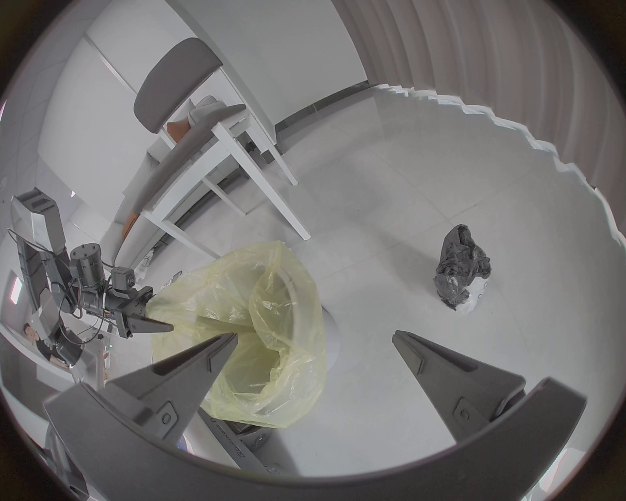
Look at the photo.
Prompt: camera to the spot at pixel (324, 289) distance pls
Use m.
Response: 0.459

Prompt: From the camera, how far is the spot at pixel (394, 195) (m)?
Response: 0.506

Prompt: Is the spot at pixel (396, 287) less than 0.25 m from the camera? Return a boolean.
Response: false

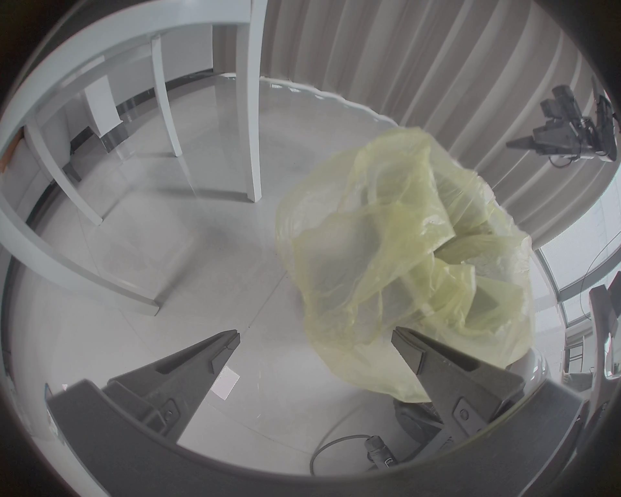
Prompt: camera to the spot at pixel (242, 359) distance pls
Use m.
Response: 0.244

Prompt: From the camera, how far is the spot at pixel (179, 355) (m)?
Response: 0.052

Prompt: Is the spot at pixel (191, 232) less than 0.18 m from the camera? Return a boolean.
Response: false

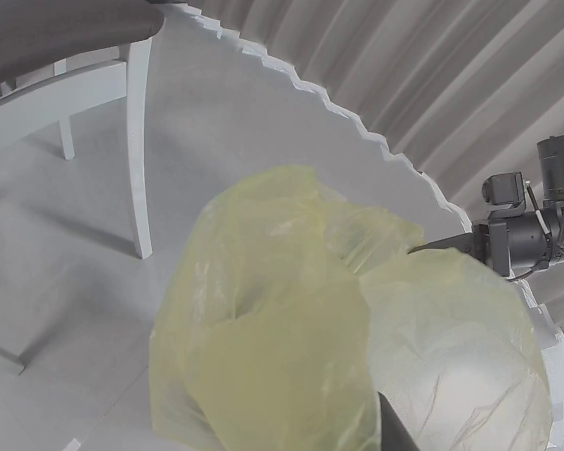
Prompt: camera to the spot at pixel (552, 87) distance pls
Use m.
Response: 0.631

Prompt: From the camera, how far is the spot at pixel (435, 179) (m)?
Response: 1.221

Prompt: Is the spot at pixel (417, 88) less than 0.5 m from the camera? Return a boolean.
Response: false

